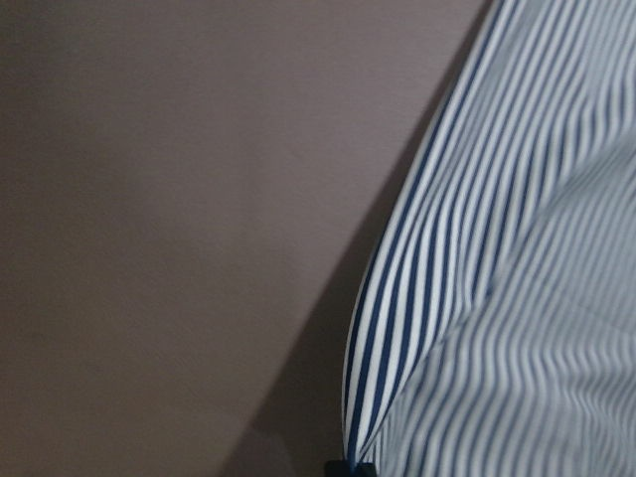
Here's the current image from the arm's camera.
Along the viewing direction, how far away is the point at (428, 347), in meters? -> 0.183
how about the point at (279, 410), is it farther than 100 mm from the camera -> Yes.
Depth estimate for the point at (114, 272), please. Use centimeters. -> 16.6
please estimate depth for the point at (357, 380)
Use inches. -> 6.6
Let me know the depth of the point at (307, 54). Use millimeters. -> 191
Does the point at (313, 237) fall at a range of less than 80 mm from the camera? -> No.
